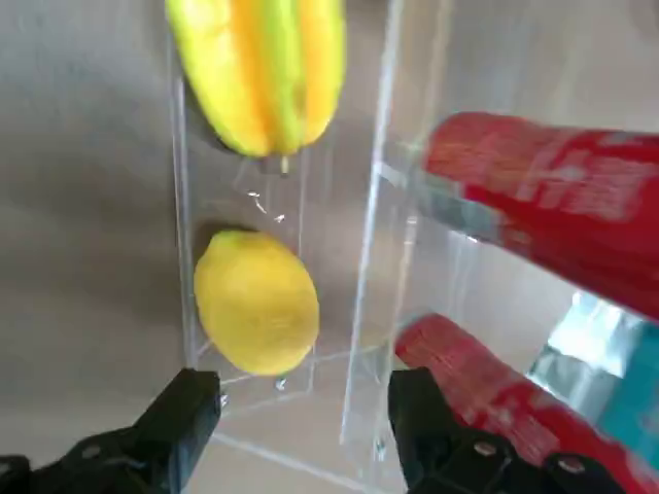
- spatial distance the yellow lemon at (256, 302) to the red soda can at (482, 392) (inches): 4
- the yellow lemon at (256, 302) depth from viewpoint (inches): 8
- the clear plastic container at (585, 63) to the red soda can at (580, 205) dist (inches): 11
